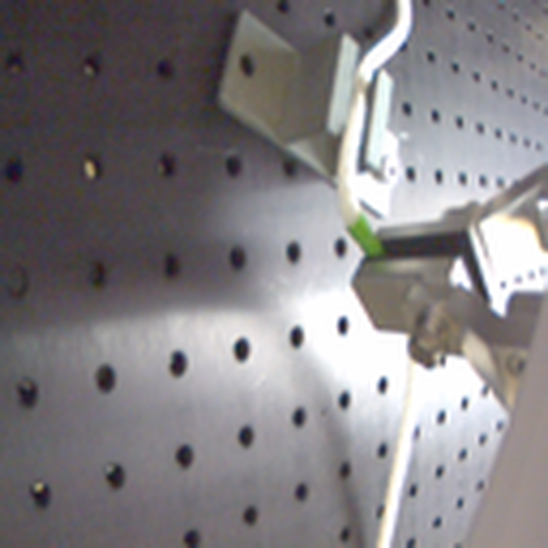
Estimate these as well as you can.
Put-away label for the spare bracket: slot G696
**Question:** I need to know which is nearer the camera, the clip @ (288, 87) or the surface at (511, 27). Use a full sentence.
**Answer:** Of the surface at (511, 27) and the clip @ (288, 87), the one nearer the lens is the clip @ (288, 87).

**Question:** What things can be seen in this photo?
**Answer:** A perforated board, a white cable with a green band, a bracket, and gripper-like metal parts

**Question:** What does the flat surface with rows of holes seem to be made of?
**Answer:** It seems to be made of metal.

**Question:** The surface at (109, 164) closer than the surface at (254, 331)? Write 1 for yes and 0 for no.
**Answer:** 1

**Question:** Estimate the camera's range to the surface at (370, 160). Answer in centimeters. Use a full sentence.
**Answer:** Looking through the camera, the surface at (370, 160) is about 15.4 cm away.

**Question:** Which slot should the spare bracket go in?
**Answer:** The spare bracket should go in slot G696.

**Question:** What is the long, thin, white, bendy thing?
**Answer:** A cable

